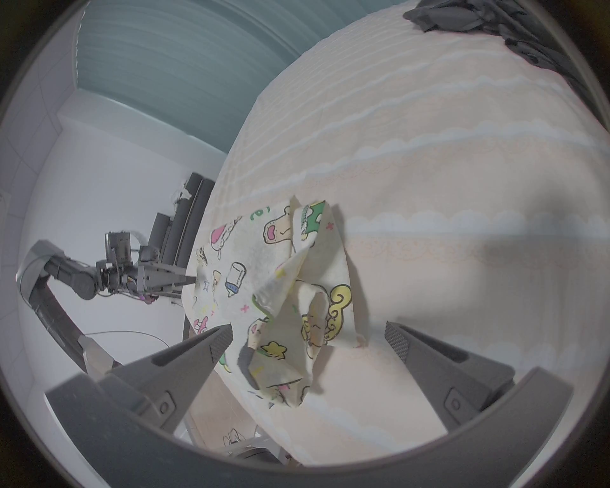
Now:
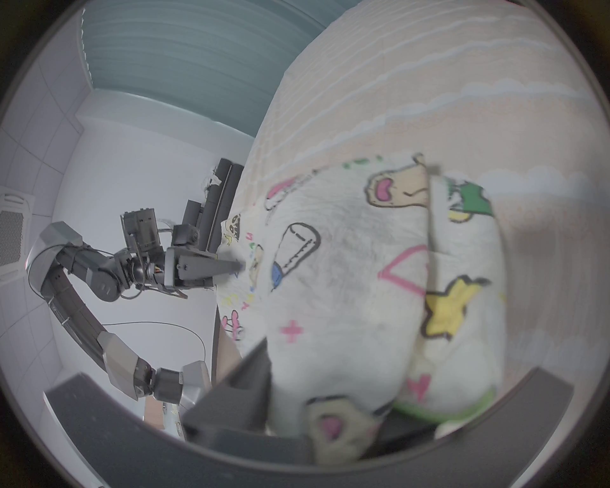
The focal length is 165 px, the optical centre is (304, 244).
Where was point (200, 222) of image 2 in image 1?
[168, 235]
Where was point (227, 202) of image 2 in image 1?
[196, 217]
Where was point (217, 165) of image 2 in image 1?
[188, 179]
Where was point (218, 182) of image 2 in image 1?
[188, 196]
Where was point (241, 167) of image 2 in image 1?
[211, 183]
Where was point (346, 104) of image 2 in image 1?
[288, 154]
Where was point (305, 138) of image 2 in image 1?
[260, 177]
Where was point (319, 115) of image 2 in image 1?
[271, 158]
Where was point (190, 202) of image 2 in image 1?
[159, 215]
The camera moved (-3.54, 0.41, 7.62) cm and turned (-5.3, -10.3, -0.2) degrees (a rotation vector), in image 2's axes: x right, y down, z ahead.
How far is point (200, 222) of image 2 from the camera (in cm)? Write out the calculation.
In image 1: (168, 235)
Lens distortion: too large to triangulate
Estimated depth ≈ 175.7 cm
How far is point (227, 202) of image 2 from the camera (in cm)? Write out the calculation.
In image 1: (196, 217)
Lens distortion: too large to triangulate
Estimated depth ≈ 188.7 cm
